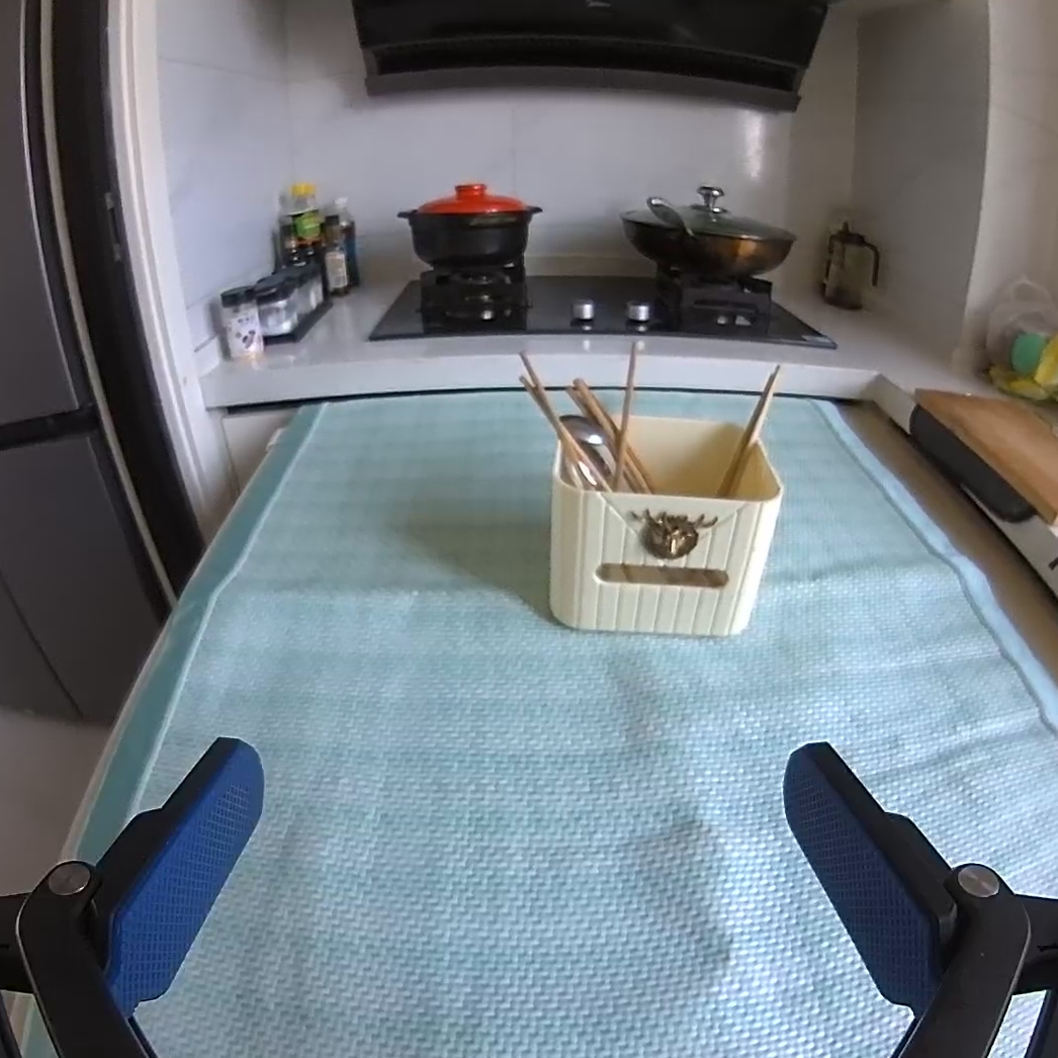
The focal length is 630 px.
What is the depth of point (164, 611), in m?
1.012
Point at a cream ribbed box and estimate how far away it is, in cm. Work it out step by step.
Pixel: (617, 576)
Endpoints: (551, 519), (772, 531)
Span in pixels = sqrt((772 - 551)**2 + (531 - 519)**2) = 221 px
Physical span ~ 15.6 cm
Depth = focal length * physical span / span in pixels = 630 * 15.6 / 221 = 44.5 cm
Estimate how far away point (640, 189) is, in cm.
115.6
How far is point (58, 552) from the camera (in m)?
0.928
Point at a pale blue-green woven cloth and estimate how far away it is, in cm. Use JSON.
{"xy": [522, 904], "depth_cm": 30.9}
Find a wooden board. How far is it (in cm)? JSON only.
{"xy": [1005, 434], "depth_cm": 61.4}
